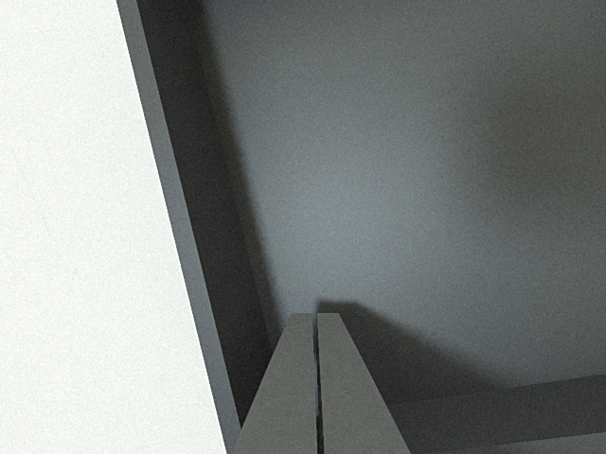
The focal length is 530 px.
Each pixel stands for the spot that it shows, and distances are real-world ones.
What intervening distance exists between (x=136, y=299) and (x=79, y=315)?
19 millimetres

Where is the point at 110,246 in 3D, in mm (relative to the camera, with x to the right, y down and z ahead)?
(-51, 5, 141)

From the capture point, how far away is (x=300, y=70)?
0.395ft

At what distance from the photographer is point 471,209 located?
113 mm

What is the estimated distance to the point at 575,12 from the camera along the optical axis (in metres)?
0.106

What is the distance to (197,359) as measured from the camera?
13.6 centimetres

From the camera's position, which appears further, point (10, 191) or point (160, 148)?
point (10, 191)

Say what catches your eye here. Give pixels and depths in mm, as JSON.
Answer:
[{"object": "tray", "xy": [393, 201], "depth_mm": 117}]

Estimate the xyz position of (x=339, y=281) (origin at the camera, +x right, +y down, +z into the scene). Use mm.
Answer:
(8, 12, 121)

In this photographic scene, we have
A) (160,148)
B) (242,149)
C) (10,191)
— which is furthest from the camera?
(10,191)

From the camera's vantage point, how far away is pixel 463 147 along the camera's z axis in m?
0.112

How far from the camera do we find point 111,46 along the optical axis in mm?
137

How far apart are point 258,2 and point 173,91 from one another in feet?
0.105

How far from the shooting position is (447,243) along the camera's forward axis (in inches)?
4.51

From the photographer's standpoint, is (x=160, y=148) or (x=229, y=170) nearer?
(x=160, y=148)

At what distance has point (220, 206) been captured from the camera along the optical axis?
11.7 cm

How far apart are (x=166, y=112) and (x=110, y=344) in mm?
72

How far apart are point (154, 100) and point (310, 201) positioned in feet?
0.133
